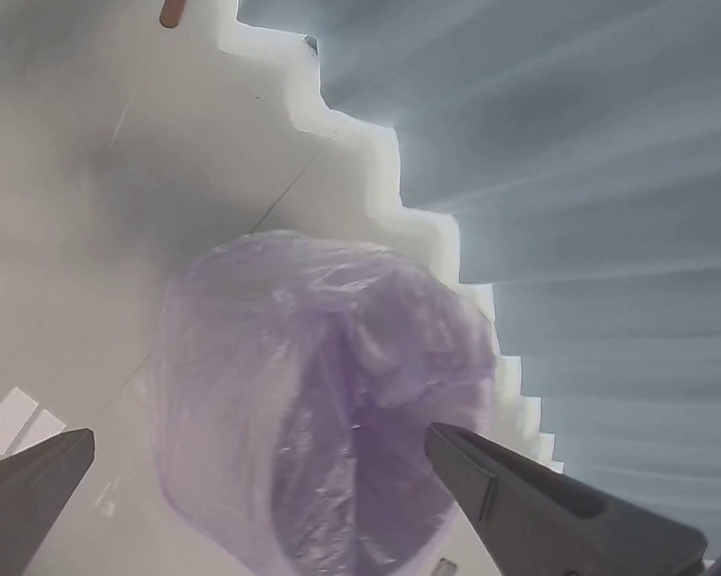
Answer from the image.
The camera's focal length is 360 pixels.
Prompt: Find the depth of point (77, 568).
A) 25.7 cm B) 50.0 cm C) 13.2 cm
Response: A

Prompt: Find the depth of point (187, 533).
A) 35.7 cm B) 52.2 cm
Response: A

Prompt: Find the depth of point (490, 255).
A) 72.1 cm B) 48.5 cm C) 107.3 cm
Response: A

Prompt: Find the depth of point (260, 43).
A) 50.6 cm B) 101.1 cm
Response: A

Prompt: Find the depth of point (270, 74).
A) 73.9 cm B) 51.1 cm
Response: B

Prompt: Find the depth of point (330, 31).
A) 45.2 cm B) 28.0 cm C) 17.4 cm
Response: A

